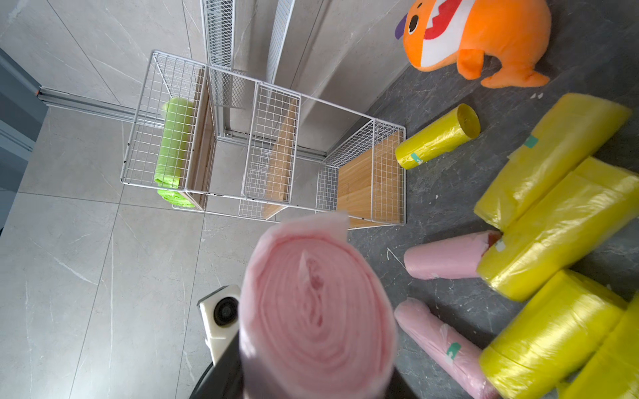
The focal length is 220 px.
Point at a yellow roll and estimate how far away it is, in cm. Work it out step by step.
Position in the image: (456, 128)
Edge pixels: (429, 125), (446, 152)
Span in the image = sqrt((446 - 429)**2 + (152 - 125)**2) = 32 px
Physical span ~ 4.9 cm
Distance = focal length * physical span / span in the image = 220 * 4.9 / 32 = 33.7 cm
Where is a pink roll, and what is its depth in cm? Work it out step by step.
Position in the image: (447, 346)
Edge pixels: (437, 363), (463, 336)
Span in the image = sqrt((463 - 437)**2 + (363 - 336)**2) = 37 px
Physical span ~ 4.8 cm
Distance = focal length * physical span / span in the image = 220 * 4.8 / 37 = 28.5 cm
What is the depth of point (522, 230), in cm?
23.0
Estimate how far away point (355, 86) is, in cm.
59.9
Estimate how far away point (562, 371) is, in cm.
20.3
